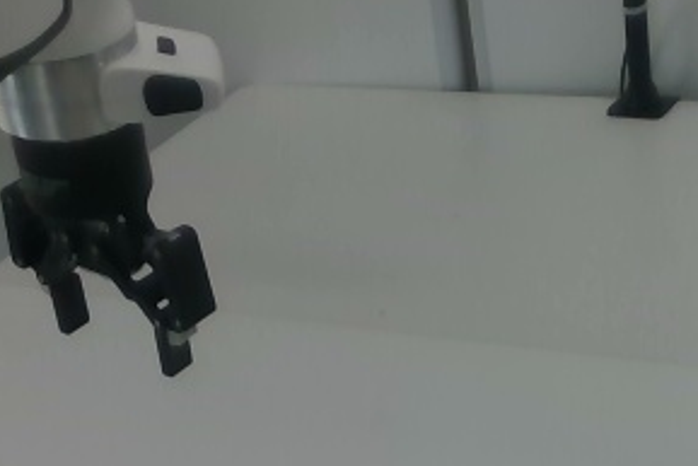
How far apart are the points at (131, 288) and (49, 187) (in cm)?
7.9
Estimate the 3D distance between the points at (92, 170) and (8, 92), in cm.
6.2
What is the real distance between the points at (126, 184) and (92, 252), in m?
0.052
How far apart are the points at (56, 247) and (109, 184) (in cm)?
8.1
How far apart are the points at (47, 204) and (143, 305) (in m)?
0.085
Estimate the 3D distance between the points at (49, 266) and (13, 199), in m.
0.047
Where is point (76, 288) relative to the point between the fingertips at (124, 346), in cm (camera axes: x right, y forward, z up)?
-3.3, 0.8, 3.8
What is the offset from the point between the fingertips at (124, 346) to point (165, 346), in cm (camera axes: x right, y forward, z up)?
3.5, -4.3, -0.2
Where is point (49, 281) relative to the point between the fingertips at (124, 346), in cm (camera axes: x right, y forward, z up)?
-4.5, -1.3, 4.1
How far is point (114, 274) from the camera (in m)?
0.883
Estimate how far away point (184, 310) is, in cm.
87.4
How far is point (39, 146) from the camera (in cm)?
83.5
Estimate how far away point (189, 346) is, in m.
0.916
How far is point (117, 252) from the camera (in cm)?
87.9
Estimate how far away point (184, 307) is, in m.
0.874
